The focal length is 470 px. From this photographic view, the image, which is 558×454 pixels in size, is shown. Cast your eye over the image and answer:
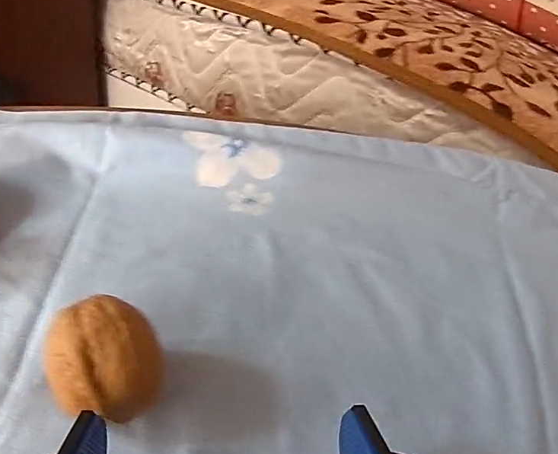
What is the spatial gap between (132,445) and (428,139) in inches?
17.24

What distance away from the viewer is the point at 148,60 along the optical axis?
0.693m

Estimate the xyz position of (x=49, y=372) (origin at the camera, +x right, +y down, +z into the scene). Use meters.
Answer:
(-0.065, 0.040, 0.116)

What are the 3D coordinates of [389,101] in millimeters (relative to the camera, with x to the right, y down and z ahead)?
(121, -137, 489)

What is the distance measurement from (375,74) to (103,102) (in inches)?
21.26

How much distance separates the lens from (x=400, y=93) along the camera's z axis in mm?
478

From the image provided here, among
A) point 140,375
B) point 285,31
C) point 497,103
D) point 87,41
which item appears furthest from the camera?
point 87,41

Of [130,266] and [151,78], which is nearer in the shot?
[130,266]

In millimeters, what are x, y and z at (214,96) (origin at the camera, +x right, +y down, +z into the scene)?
(-88, -187, 644)

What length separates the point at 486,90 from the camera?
0.410 metres

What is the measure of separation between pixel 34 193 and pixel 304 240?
0.414 ft

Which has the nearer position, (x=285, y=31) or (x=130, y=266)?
(x=130, y=266)

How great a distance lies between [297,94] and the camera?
560 mm

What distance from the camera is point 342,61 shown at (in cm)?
50.2

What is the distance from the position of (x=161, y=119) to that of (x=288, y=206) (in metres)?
0.082

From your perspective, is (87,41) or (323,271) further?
(87,41)

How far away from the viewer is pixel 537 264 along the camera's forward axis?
0.222m

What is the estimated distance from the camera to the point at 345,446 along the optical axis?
0.111 metres

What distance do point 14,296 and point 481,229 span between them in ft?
0.726

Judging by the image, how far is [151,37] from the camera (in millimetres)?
666

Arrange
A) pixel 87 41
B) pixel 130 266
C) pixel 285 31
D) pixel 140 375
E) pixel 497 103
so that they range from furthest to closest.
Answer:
pixel 87 41 → pixel 285 31 → pixel 497 103 → pixel 130 266 → pixel 140 375

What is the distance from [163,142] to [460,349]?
163mm

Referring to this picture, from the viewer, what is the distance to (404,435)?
0.143 meters
